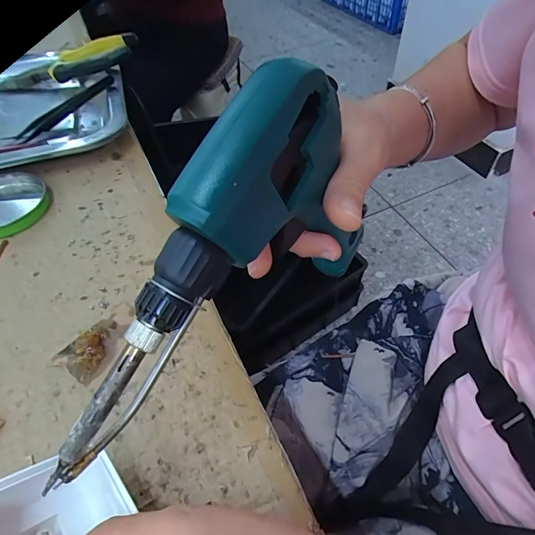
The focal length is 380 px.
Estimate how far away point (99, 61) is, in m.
0.394
